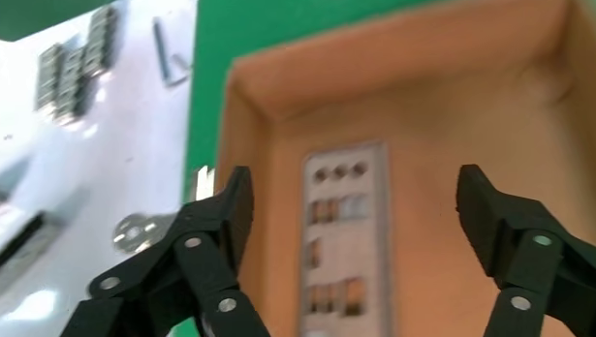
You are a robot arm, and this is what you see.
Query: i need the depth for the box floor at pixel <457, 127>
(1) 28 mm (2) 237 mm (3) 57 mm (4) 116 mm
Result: 2
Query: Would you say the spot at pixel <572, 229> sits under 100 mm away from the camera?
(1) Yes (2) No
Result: 2
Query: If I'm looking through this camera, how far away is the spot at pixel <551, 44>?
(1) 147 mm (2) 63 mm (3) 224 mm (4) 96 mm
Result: 3
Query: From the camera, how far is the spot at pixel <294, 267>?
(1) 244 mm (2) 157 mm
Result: 1
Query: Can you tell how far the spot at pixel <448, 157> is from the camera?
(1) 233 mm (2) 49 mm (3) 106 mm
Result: 1
